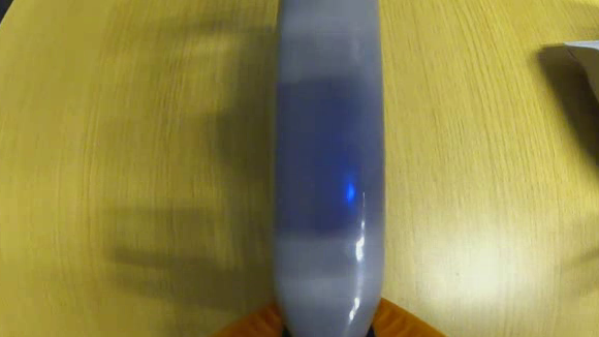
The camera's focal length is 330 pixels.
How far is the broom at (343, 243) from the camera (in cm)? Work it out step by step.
Actual span ≈ 3.7 cm
Edge pixels: (275, 243), (383, 243)
Apparent span = 383 - 275 = 108 px
Distance = focal length * actual span / apparent span = 330 * 3.7 / 108 = 11.3 cm
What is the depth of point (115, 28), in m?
0.178
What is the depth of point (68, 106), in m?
0.164
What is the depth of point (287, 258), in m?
0.106
